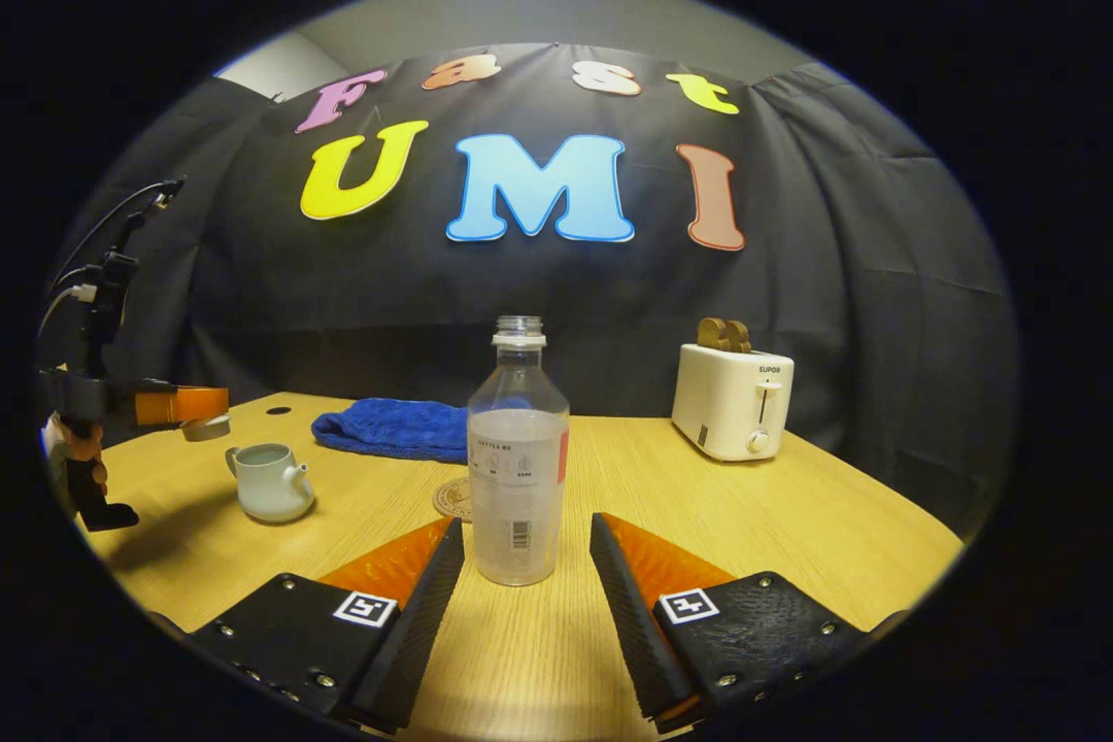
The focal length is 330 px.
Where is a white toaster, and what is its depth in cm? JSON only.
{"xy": [735, 384], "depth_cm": 35.2}
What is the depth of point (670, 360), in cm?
59.8
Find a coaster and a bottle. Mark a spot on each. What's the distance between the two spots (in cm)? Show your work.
Coaster: pixel (451, 501), depth ≈ 31.1 cm
Bottle: pixel (515, 405), depth ≈ 15.9 cm
Gap in the image plane ≈ 14.6 cm
Depth gap = 31.1 - 15.9 = 15.2 cm
Straight-line distance = √(gap in the image plane² + depth gap²) = √(14.6² + 15.2²) = 21.1 cm
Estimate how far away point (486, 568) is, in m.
0.18
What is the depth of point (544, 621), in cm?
14.7
